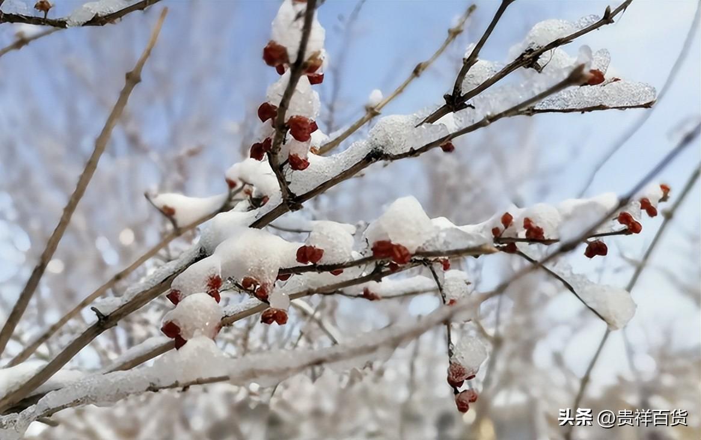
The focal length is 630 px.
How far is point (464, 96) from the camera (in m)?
0.178
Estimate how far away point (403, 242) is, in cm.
15.7
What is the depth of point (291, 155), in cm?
16.4
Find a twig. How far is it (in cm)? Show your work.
Location: (110, 285)
Endpoints: (8, 365), (226, 201)
Span in pixels = √((226 - 8)² + (365 - 201)²) = 273 px
Real span ≈ 10.5 cm
Distance from the camera = focal length · real span / span in pixels = 630 · 10.5 / 273 = 24.2 cm
